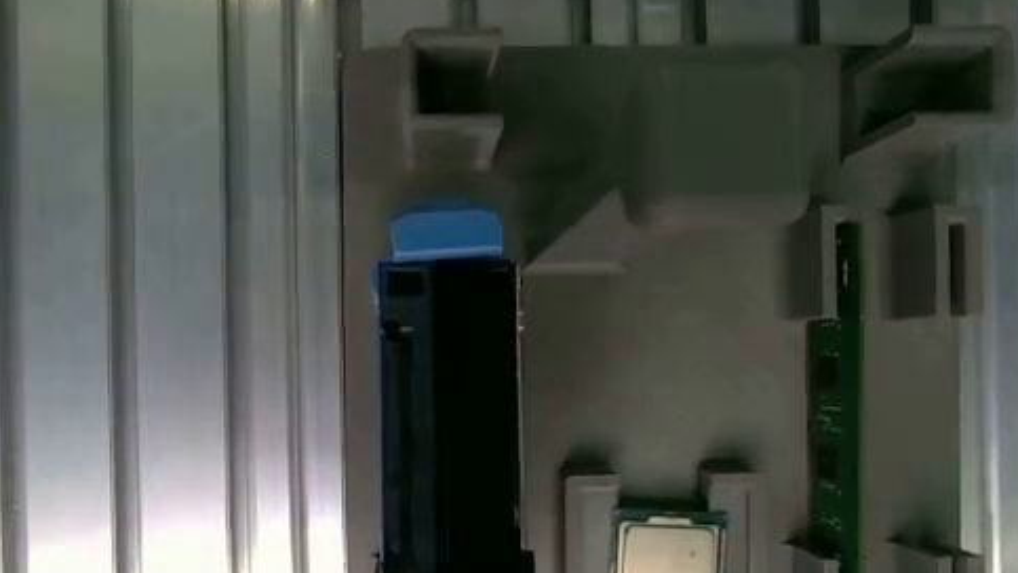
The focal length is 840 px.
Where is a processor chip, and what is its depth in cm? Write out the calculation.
Location: (667, 555)
Edge pixels: (615, 566), (720, 569)
Apparent size = √((720 − 615)² + (569 − 566)²) = 105 px
True size ≈ 3.4 cm
Distance from the camera = focal length × true size ÷ apparent size = 840 × 3.4 ÷ 105 = 27.2 cm
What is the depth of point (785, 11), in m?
0.287
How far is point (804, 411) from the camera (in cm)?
28.1
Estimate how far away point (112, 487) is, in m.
0.289
